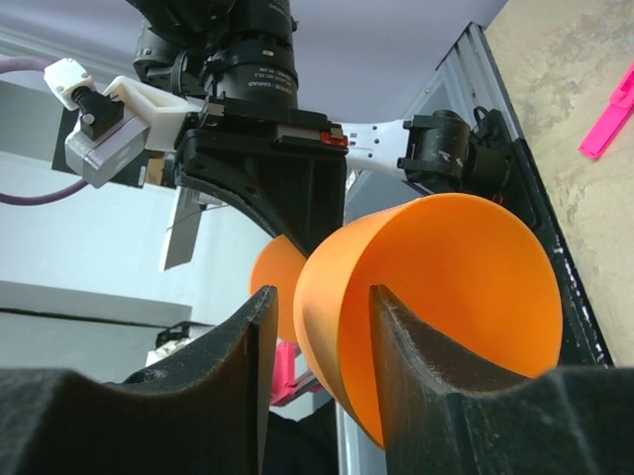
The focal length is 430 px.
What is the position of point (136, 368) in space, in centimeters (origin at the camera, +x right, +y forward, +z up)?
(-108.9, 259.7, -79.2)

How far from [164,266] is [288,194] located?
1048 millimetres

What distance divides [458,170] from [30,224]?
268.2 cm

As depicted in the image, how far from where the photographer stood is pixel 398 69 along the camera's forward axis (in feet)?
2.535

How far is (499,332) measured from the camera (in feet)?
0.510

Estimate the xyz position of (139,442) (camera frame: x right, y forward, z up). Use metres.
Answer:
(-0.019, 0.046, -0.022)

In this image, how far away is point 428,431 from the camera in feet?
0.201

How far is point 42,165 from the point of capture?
267.7 centimetres

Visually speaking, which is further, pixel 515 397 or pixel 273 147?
pixel 273 147

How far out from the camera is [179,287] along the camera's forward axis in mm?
2618

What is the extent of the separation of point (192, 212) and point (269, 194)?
103.2 centimetres

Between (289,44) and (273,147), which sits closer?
(273,147)

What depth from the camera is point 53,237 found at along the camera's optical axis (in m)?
2.487

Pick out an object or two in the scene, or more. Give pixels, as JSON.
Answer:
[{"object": "orange wine glass", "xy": [455, 287]}]

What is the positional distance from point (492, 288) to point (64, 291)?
2700 millimetres

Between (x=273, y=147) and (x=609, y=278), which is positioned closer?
(x=273, y=147)

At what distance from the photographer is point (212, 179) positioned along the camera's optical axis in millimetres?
264

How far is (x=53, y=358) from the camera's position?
246.9 centimetres
